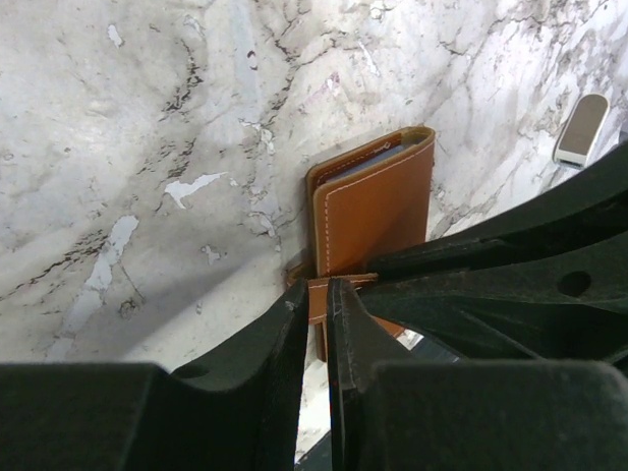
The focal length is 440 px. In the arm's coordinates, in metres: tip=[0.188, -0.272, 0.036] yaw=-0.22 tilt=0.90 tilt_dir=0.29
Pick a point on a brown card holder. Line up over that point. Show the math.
Brown card holder: pixel (369, 185)
Spot straight below the gripper: (264, 258)
Error right in the image ≈ 0.040 m
Error up in the image ≈ 0.022 m
Image right, in the arm's axes = (cos(yaw), sin(yaw)) = (cos(-0.22), sin(-0.22)) = (0.976, -0.218)
Image up, in the arm's axes = (-sin(yaw), cos(yaw)) = (0.218, 0.976)
Move = error right × image right + error up × image up = 0.040 × (0.976, -0.218) + 0.022 × (0.218, 0.976) = (0.044, 0.013) m
Target = tip + move = (0.188, -0.272) + (0.044, 0.013) = (0.232, -0.259) m
Length of the move = √(0.044² + 0.013²) = 0.046 m
Lined up already (within 0.02 m)? 0.046 ≥ 0.02, so no
